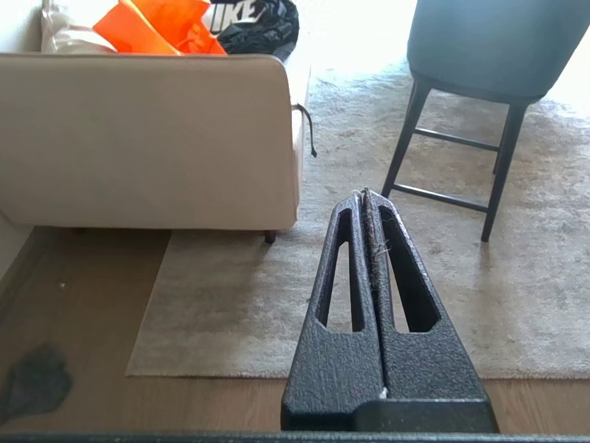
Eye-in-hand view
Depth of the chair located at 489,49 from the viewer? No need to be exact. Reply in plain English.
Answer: 0.86 m.
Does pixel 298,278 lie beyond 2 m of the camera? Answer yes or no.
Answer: no
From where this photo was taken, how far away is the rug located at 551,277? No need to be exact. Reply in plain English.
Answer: The rug located at 551,277 sits about 1.17 m away.
